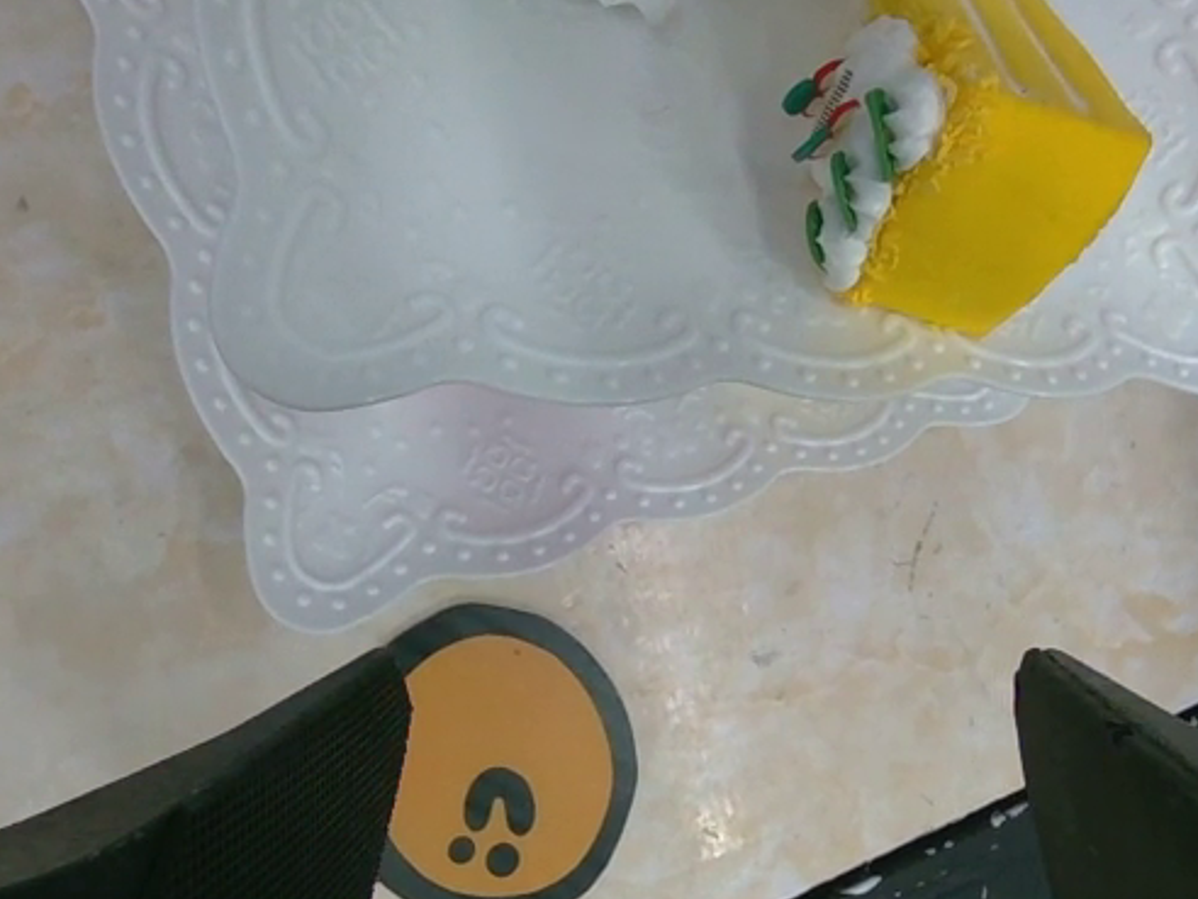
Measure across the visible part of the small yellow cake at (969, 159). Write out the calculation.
Actual size ≈ 5.1 cm
Opposite edges: (826, 65), (1090, 240)
Apparent size = √((1090 - 826)² + (240 - 65)²) = 317 px
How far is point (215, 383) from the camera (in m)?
0.250
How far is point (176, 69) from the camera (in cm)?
25.1
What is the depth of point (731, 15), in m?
0.178
